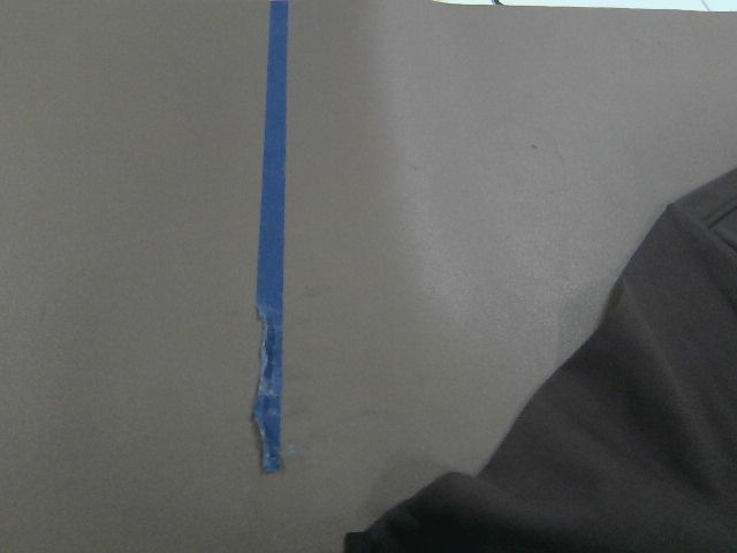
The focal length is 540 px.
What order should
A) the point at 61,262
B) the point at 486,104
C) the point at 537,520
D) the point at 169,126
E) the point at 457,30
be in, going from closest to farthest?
the point at 537,520 < the point at 61,262 < the point at 169,126 < the point at 486,104 < the point at 457,30

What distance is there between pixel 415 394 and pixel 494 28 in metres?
0.224

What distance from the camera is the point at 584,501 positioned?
0.169 metres

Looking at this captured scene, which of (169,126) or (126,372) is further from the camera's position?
(169,126)

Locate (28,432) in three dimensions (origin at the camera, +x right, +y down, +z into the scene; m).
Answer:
(-0.109, 0.049, 0.171)

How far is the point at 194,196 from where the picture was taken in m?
0.226

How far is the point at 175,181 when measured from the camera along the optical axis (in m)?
0.230

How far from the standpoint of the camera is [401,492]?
16.8cm

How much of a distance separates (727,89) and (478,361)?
22.4 cm

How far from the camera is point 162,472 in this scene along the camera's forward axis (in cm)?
16.7

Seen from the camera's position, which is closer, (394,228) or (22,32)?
(394,228)

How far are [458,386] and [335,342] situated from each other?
0.152ft

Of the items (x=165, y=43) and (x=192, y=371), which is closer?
(x=192, y=371)

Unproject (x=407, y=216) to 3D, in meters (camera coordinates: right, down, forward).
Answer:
(0.016, -0.027, 0.227)

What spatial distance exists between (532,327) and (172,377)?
0.131 metres

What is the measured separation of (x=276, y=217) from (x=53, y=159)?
10.3cm

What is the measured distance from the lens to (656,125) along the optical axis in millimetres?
268

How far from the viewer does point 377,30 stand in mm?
293

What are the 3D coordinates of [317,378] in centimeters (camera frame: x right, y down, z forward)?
(-1.8, 3.4, 18.6)

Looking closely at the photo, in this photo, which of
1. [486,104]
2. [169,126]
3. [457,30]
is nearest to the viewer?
[169,126]

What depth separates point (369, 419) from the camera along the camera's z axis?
179 mm

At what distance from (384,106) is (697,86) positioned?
6.77 inches

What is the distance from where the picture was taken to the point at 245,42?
28.2 centimetres
